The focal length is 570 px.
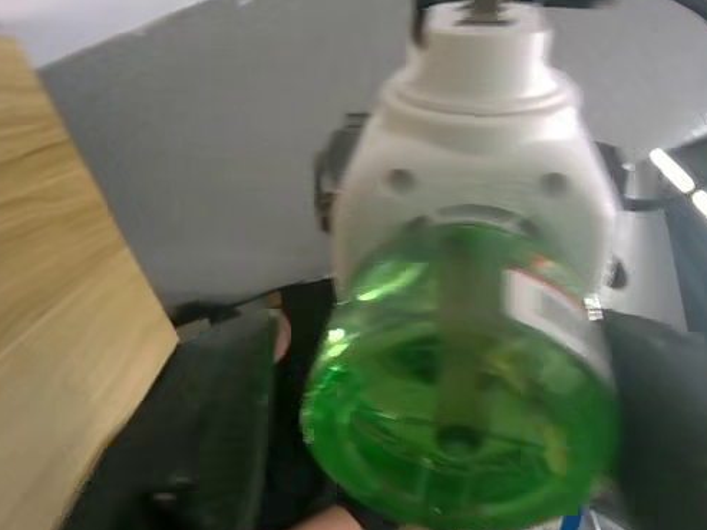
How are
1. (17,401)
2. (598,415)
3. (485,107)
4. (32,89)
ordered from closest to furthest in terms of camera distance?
(598,415) < (485,107) < (17,401) < (32,89)

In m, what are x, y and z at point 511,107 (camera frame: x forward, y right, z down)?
(0.095, 0.027, -0.027)

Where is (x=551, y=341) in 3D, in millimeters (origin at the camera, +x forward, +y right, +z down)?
(71, 25, 10)

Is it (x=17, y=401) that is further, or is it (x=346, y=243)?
(x=17, y=401)

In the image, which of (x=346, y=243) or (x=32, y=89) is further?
(x=32, y=89)

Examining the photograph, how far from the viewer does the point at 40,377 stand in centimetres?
34.8

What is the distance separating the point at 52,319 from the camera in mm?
380

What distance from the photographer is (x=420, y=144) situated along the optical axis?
3.93 inches

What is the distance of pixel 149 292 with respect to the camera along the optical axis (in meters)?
0.527

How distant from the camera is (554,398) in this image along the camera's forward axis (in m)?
0.074

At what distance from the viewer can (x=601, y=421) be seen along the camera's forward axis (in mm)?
74

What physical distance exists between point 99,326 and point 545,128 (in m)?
0.407

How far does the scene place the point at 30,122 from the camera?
460 millimetres

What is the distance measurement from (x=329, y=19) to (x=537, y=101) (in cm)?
62.9

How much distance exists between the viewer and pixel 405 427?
0.082 metres

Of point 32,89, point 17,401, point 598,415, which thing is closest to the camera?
point 598,415

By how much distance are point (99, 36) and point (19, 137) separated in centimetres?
23.5

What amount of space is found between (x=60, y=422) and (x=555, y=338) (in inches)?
14.00

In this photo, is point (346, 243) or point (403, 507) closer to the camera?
point (403, 507)

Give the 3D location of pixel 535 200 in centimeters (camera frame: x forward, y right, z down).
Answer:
(10.1, 3.3, -1.2)

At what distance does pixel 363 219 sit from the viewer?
11.0 cm

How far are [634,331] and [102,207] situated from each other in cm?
51.3
